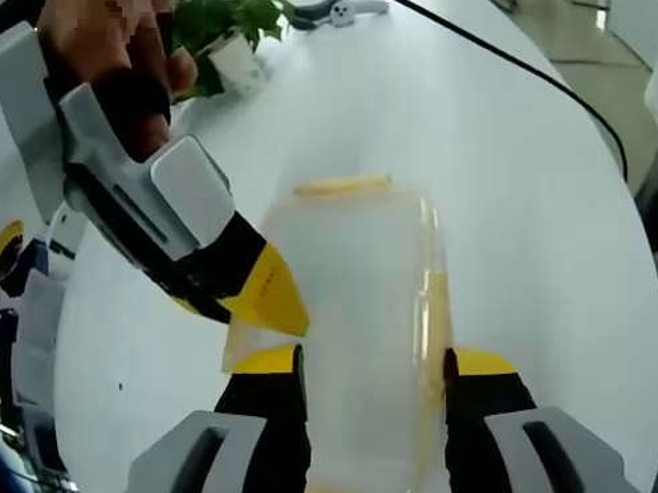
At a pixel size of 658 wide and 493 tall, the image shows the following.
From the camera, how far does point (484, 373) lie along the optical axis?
7.5cm

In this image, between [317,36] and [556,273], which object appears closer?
[556,273]

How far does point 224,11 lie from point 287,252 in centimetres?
44.0

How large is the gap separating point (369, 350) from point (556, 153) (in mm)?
231

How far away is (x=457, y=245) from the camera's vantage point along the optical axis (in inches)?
7.55

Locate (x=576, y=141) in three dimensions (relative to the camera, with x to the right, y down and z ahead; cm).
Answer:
(22.7, -9.4, 17.2)

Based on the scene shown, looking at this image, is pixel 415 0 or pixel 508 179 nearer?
pixel 508 179

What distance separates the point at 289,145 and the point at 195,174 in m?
0.28

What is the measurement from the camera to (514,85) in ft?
0.75

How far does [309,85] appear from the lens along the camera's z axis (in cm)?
38.4

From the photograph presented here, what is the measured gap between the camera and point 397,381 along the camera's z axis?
0.559 ft

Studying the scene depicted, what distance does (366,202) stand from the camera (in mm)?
243

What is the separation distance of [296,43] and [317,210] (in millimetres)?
505

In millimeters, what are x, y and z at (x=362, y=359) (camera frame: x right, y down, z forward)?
(22, 80, 187)

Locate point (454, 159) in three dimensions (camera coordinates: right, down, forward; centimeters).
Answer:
(11.0, -7.6, 22.3)

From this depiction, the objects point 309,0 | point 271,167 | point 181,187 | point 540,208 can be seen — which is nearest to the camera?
point 181,187

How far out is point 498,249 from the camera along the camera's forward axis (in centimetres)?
17.6

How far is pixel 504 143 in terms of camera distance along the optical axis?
20.6 cm

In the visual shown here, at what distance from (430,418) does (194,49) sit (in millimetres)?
579

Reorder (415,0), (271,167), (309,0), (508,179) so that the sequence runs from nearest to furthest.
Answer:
(508,179), (271,167), (415,0), (309,0)

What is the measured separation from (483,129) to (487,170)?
5.3 centimetres

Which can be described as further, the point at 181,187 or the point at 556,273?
the point at 556,273

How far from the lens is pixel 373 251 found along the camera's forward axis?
220 millimetres
